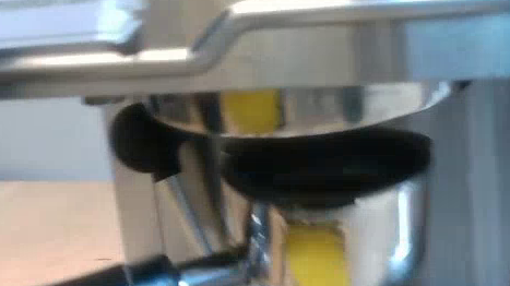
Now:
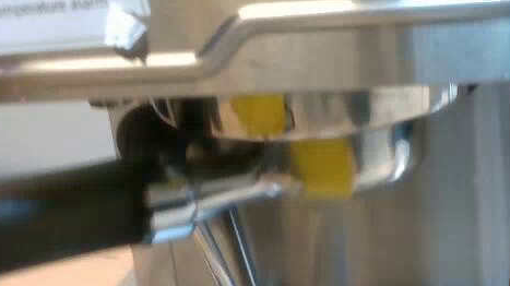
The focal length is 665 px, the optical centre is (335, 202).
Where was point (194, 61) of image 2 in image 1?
[187, 57]
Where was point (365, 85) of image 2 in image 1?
[357, 82]
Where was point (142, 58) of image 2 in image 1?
[136, 53]
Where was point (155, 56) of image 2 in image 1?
[149, 51]
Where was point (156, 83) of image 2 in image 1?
[149, 79]
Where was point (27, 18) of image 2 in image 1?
[21, 12]
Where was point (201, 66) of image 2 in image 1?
[194, 61]
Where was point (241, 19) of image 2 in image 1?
[235, 13]
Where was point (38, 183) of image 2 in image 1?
moved
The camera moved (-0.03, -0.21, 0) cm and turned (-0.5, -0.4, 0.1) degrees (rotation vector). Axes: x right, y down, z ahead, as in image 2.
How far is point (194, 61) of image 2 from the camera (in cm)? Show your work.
Match in image 1: (187, 57)
Lens distortion: small
With the camera's turn undone = (187, 57) rotated by (0.5, 0.4, -0.1) degrees = (191, 51)
Shift in y = 51 - 61 = -10 px
Pixels from centre = 51 - 202 = -151 px
Depth = (focal length · move down - pixels from centre · move ahead) / shift = (665 · (-0.21) - (-151) · 0) / (-10) = (-139.65 - 0) / (-10) = -139.65 / (-10) = 14.0 cm
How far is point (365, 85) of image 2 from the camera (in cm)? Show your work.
Match in image 1: (357, 82)
Lens distortion: small
With the camera's turn undone = (357, 82) rotated by (0.5, 0.4, -0.1) degrees = (361, 76)
Shift in y = 76 - 85 = -9 px, too small to triangulate
Depth by eye ≈ 13.0 cm
